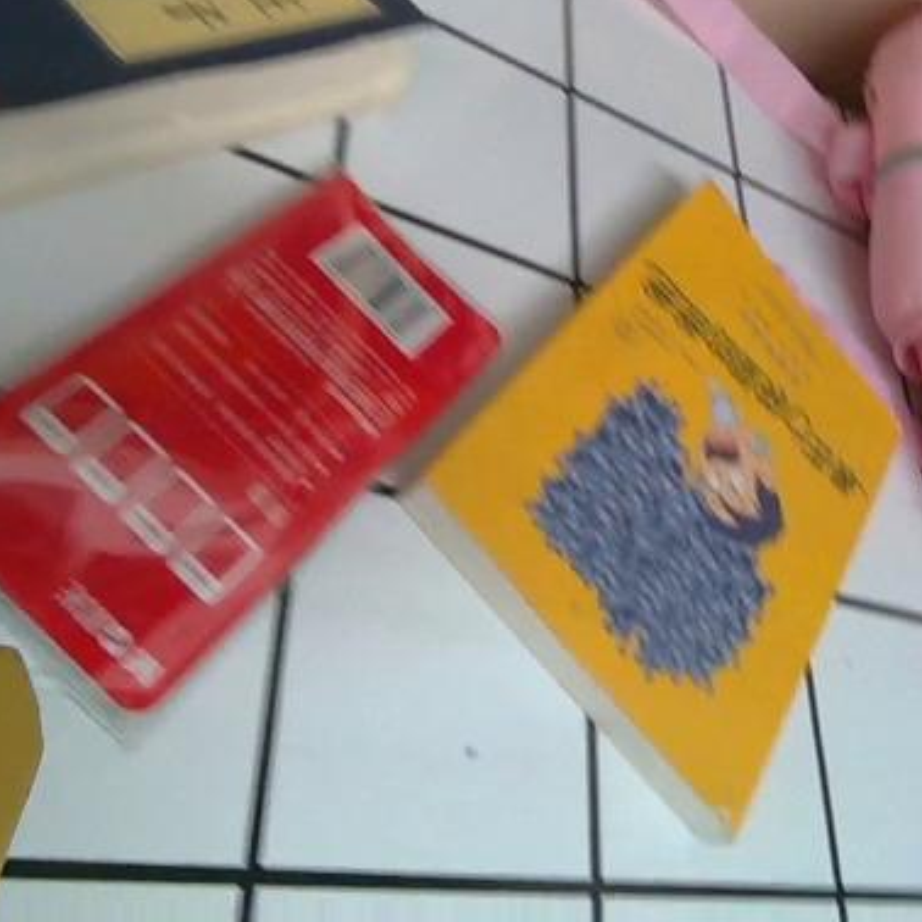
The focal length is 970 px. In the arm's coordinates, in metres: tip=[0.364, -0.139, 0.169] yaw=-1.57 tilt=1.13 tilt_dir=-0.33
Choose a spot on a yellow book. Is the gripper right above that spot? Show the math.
Yellow book: pixel (693, 484)
Spot straight below the gripper: (84, 832)
Error right in the image ≈ 0.173 m
Error up in the image ≈ 0.116 m
Image right, in the arm's axes = (cos(yaw), sin(yaw)) = (cos(-1.57), sin(-1.57)) = (0.001, -1.000)
Image up, in the arm's axes = (-sin(yaw), cos(yaw)) = (1.000, 0.001)
Move = error right × image right + error up × image up = 0.173 × (0.001, -1.000) + 0.116 × (1.000, 0.001) = (0.116, -0.173) m
Goal = tip + move = (0.364, -0.139) + (0.116, -0.173) = (0.480, -0.312) m
Distance to move = √(0.116² + (-0.173)²) = 0.208 m
Lined up (within 0.02 m)? 0.208 ≥ 0.02, so no
